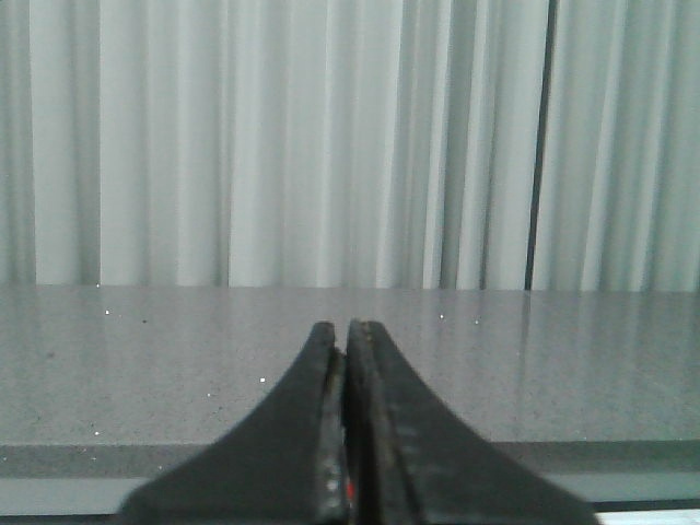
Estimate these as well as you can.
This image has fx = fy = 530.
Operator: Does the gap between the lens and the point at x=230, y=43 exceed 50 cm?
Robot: Yes
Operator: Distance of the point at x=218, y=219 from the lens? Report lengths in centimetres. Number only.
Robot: 118.4
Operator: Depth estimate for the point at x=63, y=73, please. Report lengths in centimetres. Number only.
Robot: 110.9
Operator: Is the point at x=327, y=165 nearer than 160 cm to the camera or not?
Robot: Yes
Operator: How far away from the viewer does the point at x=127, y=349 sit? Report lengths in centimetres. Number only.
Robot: 82.3
